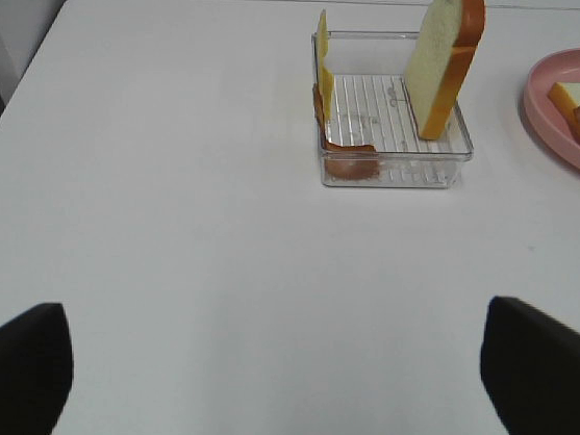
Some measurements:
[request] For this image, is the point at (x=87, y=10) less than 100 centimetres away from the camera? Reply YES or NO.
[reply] YES
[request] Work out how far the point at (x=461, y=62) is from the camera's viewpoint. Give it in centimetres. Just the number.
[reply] 45.6
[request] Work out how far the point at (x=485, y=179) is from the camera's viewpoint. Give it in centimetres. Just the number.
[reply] 49.7
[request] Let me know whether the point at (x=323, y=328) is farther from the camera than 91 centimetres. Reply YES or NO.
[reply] NO
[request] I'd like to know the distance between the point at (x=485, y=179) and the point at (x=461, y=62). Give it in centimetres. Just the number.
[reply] 11.4
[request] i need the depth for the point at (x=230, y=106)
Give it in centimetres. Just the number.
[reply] 54.7
